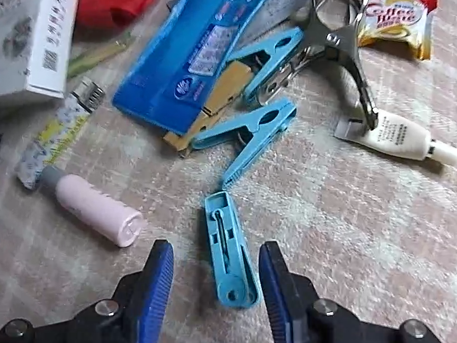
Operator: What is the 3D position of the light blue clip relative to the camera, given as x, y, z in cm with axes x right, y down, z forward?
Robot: [0.6, 4.0, 13.6]
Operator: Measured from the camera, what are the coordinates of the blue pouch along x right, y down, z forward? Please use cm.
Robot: [-1.0, -7.2, 17.2]
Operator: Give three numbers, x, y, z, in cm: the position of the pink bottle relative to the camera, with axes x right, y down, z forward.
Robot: [-5.9, 1.9, 14.7]
